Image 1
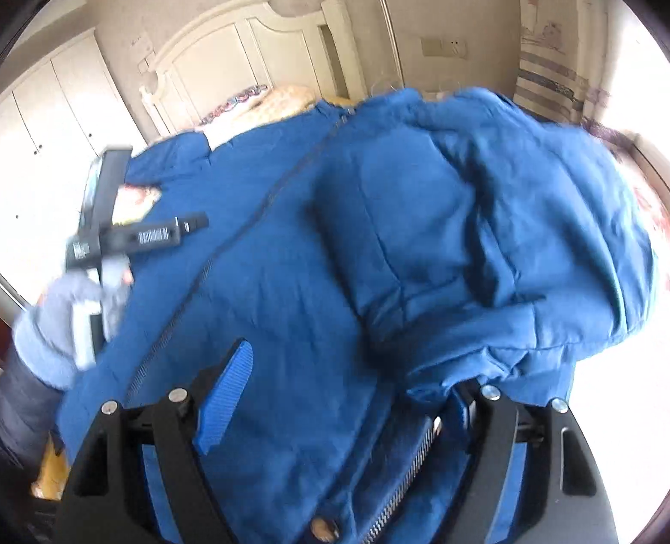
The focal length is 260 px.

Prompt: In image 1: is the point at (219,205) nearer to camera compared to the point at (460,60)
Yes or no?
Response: Yes.

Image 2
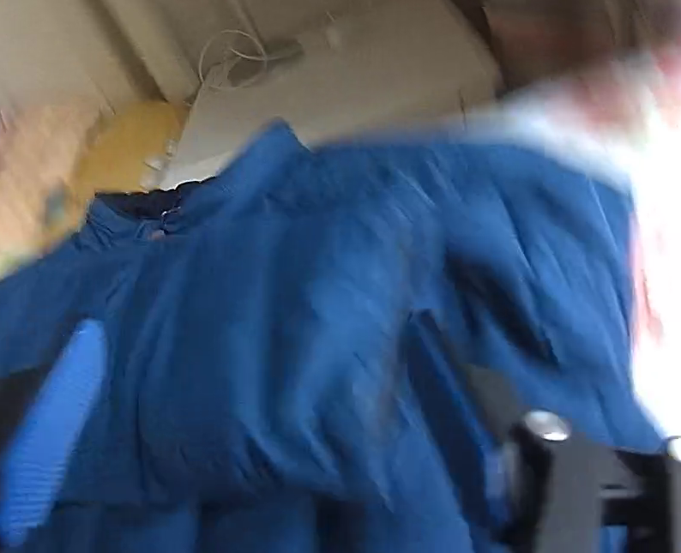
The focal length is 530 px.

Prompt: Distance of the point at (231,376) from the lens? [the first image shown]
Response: Depth: 87 millimeters.

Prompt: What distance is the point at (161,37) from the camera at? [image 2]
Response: I'd say 912 millimeters.

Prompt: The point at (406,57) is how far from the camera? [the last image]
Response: 740 millimeters, roughly.

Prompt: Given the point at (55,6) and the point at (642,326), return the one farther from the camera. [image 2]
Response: It would be the point at (55,6).

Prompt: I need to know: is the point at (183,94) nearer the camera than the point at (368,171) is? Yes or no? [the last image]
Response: No.

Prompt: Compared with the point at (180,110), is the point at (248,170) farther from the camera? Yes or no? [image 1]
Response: No.

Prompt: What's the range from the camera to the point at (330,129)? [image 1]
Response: Around 349 millimeters.

